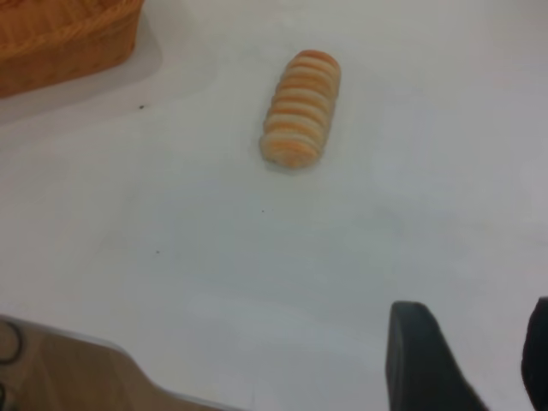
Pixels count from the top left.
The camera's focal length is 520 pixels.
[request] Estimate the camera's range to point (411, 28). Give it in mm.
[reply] Roughly 634 mm
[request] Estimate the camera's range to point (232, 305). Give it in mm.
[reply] Roughly 439 mm
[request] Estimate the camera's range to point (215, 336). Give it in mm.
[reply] Roughly 425 mm
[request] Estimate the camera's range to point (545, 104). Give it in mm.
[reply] Roughly 582 mm
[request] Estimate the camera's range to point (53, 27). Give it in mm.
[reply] Roughly 579 mm
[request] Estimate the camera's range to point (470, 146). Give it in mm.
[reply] Roughly 544 mm
